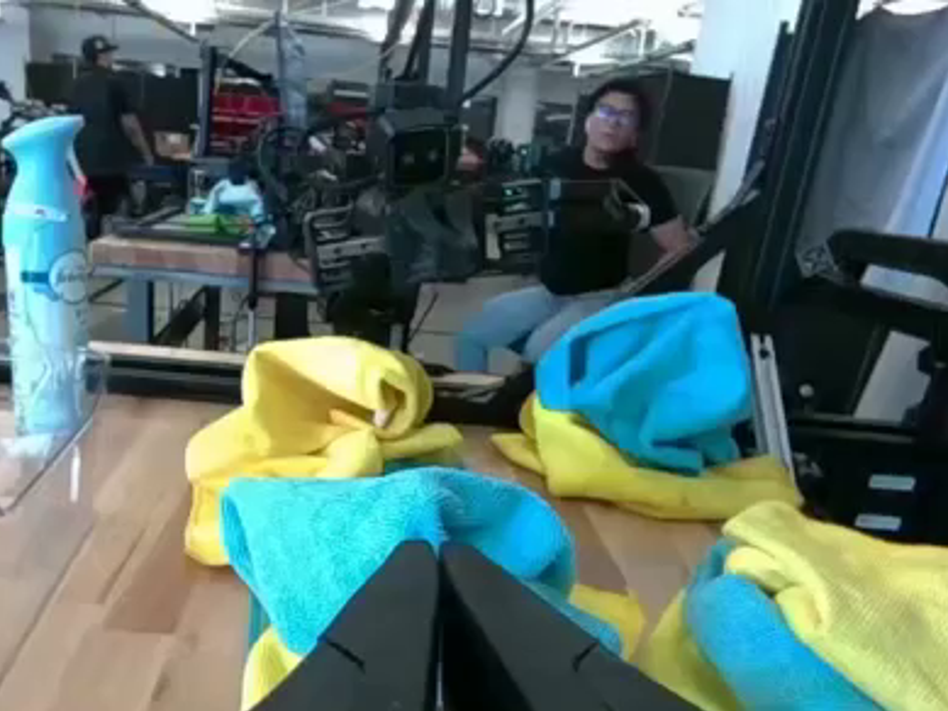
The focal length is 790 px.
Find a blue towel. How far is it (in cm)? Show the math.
Location: (644, 368)
Edge pixels: (537, 383), (749, 383)
Span in the image = 749 − 537 = 212 px
Physical span ≈ 16.2 cm
Distance = focal length × physical span / span in the image = 790 × 16.2 / 212 = 60.4 cm
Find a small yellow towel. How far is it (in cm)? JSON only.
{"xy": [937, 622], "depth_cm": 32.3}
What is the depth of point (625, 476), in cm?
59.7
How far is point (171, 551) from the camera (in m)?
0.483
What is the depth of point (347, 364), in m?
0.503
